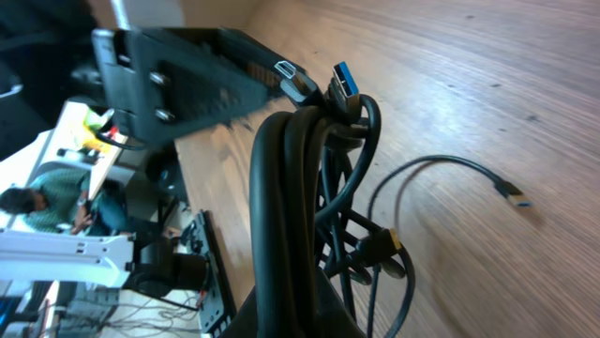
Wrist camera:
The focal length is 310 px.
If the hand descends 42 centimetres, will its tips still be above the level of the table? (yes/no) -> no
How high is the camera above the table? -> 32.8 centimetres
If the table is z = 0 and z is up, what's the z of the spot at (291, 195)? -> 27.9 centimetres
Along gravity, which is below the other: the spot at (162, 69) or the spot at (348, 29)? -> the spot at (348, 29)
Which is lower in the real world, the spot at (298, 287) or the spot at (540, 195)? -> the spot at (540, 195)
